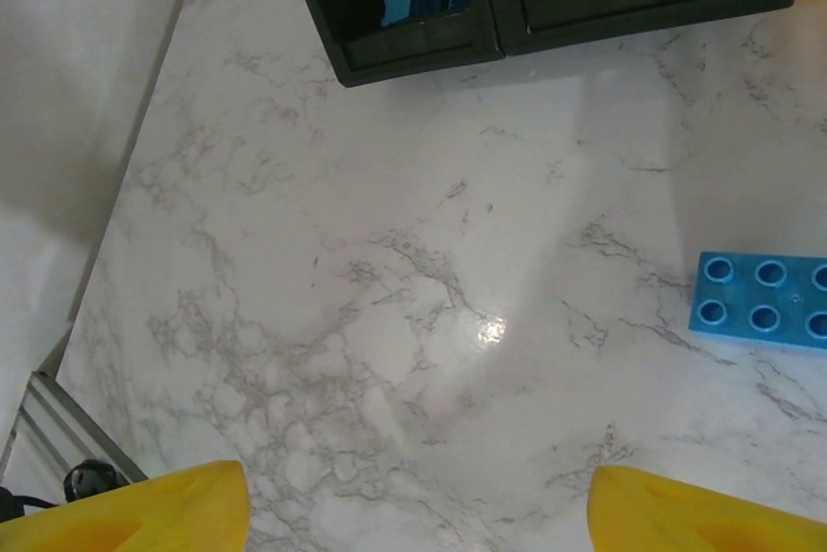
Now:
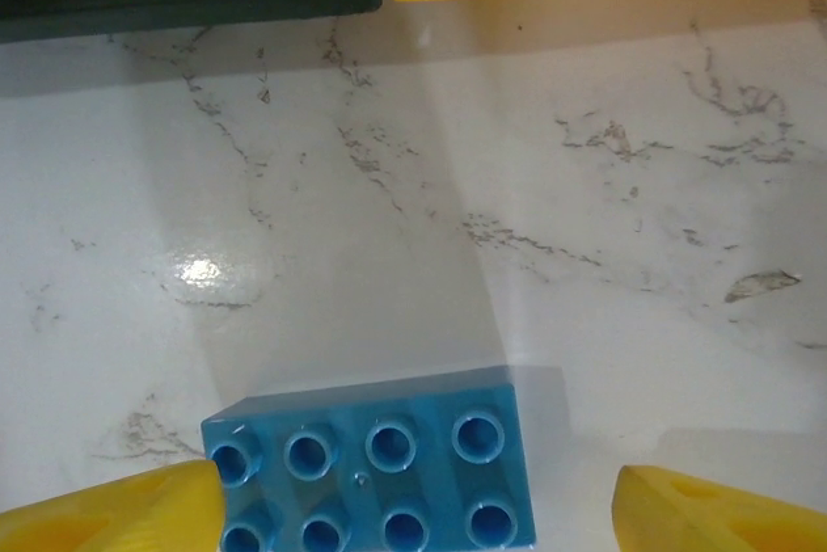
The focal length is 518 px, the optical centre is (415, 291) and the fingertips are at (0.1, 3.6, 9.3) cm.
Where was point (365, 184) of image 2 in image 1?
[755, 107]
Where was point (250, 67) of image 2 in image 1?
[696, 53]
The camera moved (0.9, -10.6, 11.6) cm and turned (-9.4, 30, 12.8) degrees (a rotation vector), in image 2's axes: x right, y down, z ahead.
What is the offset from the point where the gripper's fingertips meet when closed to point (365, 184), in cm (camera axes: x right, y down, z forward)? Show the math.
Same point in image 1: (755, 107)
Lens distortion: small
With the camera's turn undone = (755, 107) rotated by (9.4, -30, -12.8) degrees = (406, 4)
Parallax in y = 4 - 184 = -180 px
Pixels from centre = 4 - 291 = -287 px
Depth = (focal length * move down - pixels from centre * move ahead) / parallax = (518 * (-10.6) - (-287) * 11.6) / (-180) = (-5490.8 - (-3329.2)) / (-180) = -2161.6 / (-180) = 12.0 cm
Right of the camera = (x - centre x) * depth / focal length = (365 - 415) * 12.0 / 518 = -1.2 cm
Down from the camera = (y - centre y) * depth / focal length = (184 - 291) * 12.0 / 518 = -2.5 cm
From the fingertips = (right, down, depth) - fingertips = (-1.2, -2.5, 12.0) - (0.1, 3.6, 9.3) = (-1.3, -6.1, 2.7) cm
Between the fingers? no
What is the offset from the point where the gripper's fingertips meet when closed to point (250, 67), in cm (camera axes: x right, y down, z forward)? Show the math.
Same point in image 1: (696, 53)
Lens distortion: small
With the camera's turn undone = (696, 53) rotated by (9.4, -30, -12.8) degrees = (348, -55)
Parallax in y = -55 - 67 = -122 px
Pixels from centre = -55 - 291 = -346 px
Depth = (focal length * move down - pixels from centre * move ahead) / parallax = (518 * (-10.6) - (-346) * 11.6) / (-122) = (-5490.8 - (-4013.6)) / (-122) = -1477.2 / (-122) = 12.1 cm
Right of the camera = (x - centre x) * depth / focal length = (250 - 415) * 12.1 / 518 = -3.9 cm
Down from the camera = (y - centre y) * depth / focal length = (67 - 291) * 12.1 / 518 = -5.2 cm
From the fingertips = (right, down, depth) - fingertips = (-3.9, -5.2, 12.1) - (0.1, 3.6, 9.3) = (-4.0, -8.8, 2.8) cm
Between the fingers? no
